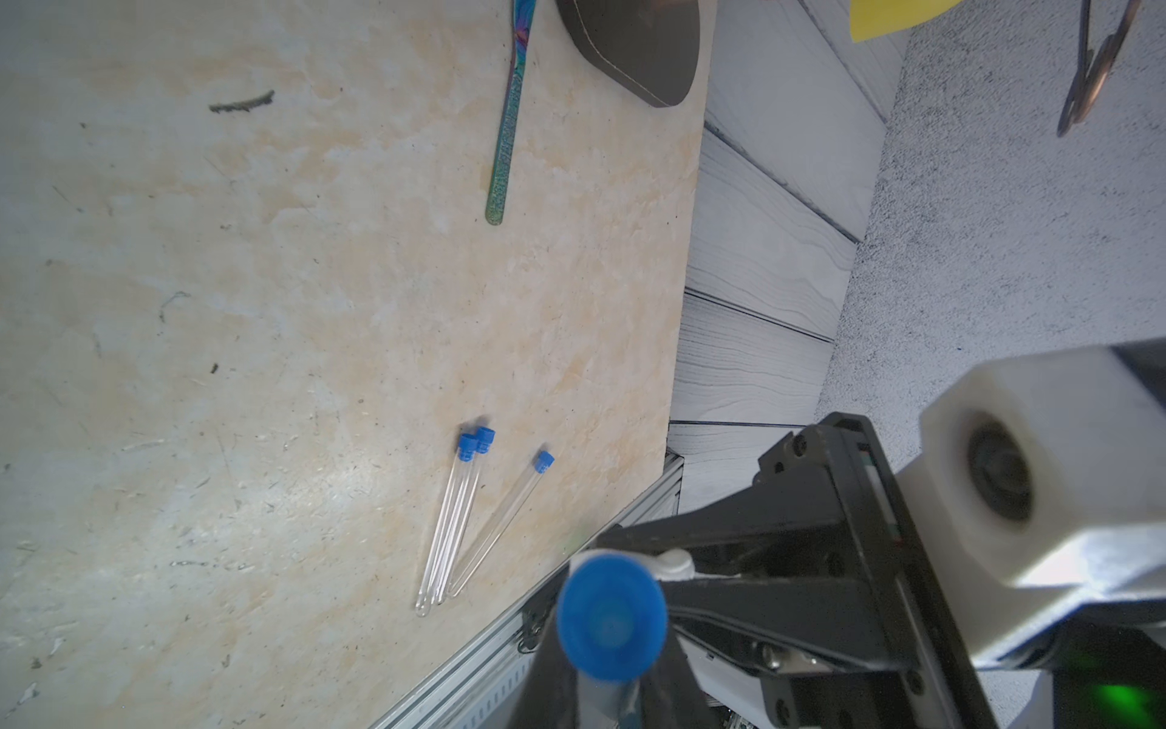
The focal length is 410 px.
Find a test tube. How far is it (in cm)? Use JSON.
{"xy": [504, 514], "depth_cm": 43.1}
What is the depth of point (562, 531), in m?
0.529
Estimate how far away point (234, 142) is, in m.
0.198
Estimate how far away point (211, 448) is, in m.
0.221
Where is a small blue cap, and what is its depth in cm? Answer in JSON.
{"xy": [633, 631], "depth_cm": 7.3}
